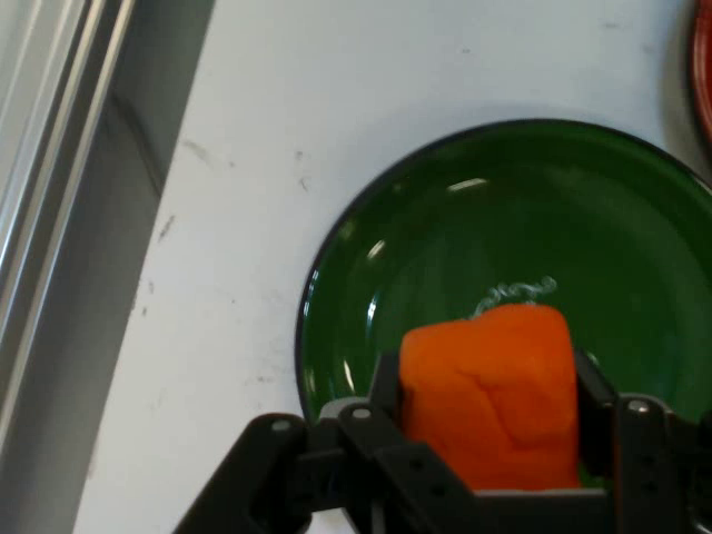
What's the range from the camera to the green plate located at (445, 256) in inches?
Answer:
14.5 inches
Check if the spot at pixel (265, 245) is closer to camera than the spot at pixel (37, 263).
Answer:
yes
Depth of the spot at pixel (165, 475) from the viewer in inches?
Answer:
15.8 inches
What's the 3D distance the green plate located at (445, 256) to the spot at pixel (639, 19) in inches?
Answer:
6.4 inches
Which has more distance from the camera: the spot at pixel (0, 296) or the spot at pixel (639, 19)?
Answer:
the spot at pixel (0, 296)
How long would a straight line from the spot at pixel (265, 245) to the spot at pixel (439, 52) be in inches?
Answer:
6.1 inches
